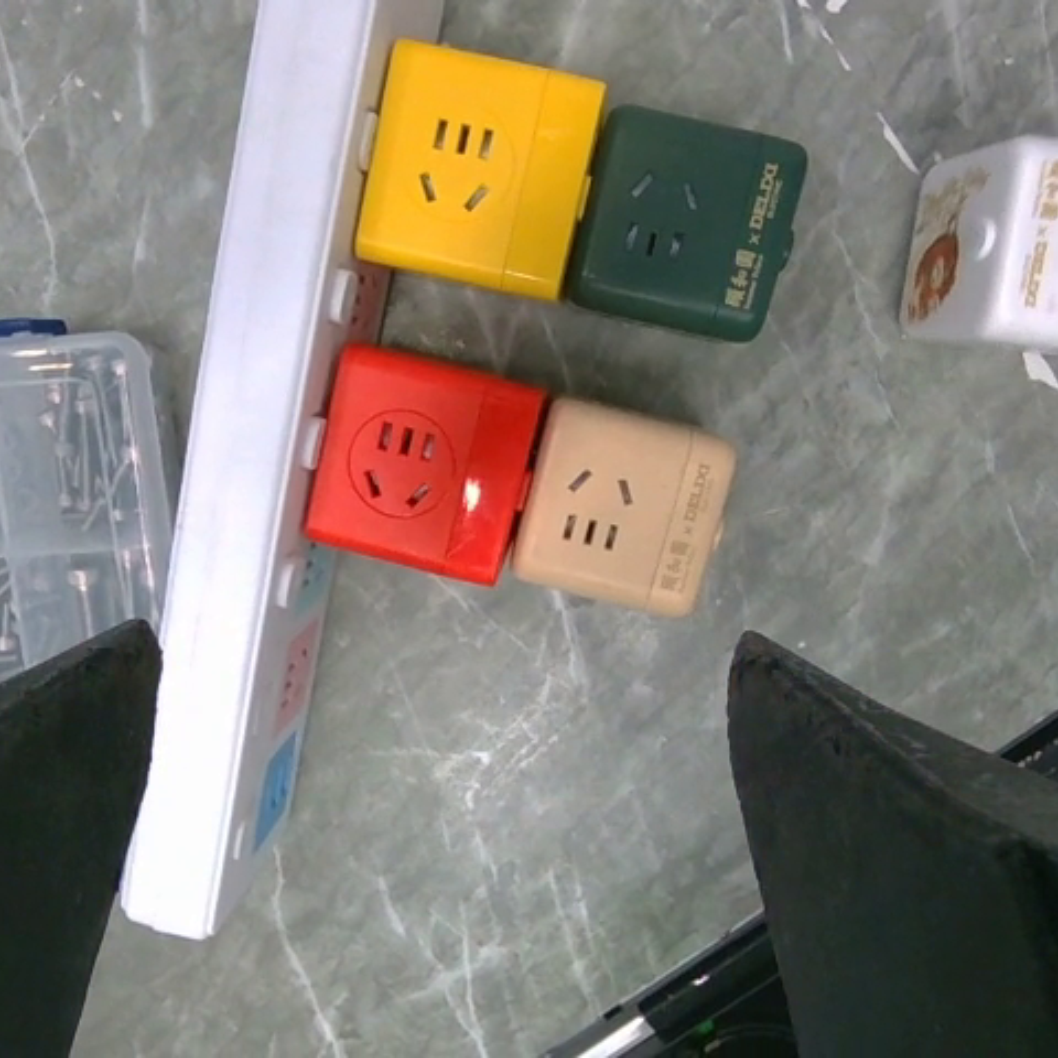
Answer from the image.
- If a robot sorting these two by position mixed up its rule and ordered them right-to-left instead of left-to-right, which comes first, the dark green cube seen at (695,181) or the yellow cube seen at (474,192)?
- The dark green cube
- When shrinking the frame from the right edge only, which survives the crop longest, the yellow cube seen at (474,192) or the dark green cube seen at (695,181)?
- The yellow cube
